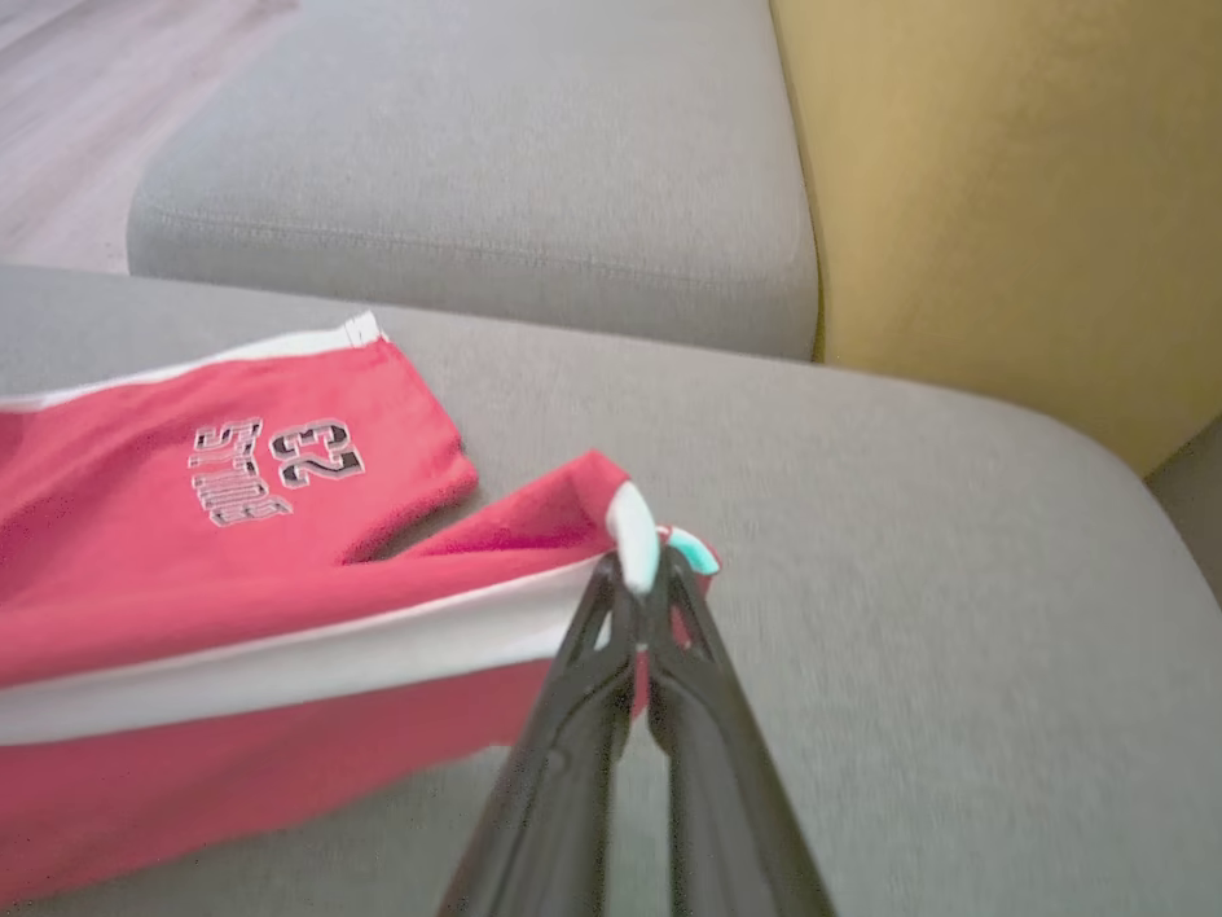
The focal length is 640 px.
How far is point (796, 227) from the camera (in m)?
0.555
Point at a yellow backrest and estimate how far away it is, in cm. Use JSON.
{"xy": [1126, 179], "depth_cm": 33.6}
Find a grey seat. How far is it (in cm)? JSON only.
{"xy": [515, 159], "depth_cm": 52.1}
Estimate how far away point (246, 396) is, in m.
0.294
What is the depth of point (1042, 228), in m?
0.366
